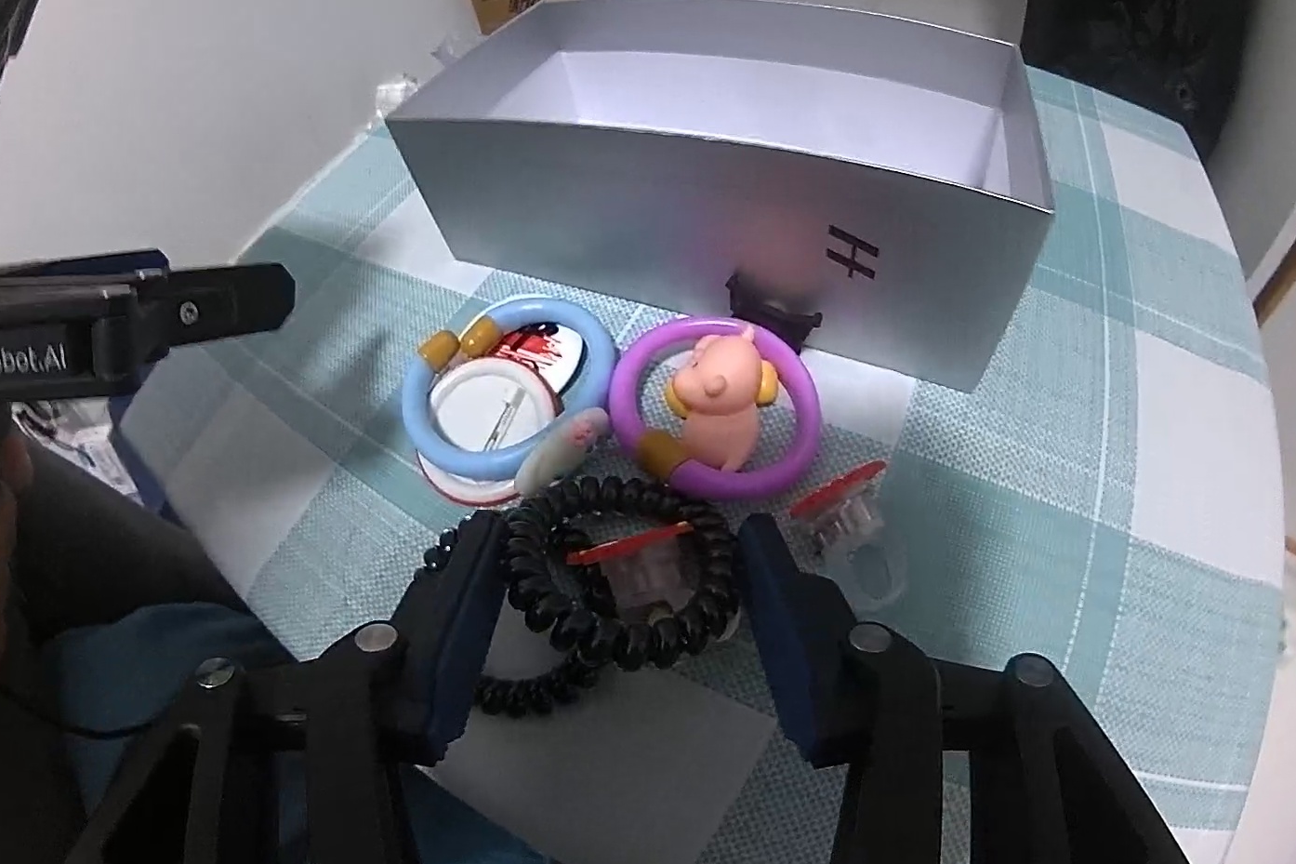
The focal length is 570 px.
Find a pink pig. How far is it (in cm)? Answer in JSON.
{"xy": [716, 392], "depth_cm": 12.9}
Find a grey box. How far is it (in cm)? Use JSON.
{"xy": [649, 150], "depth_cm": 12.3}
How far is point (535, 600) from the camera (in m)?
0.10
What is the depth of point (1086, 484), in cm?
11.3
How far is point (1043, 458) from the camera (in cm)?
12.1
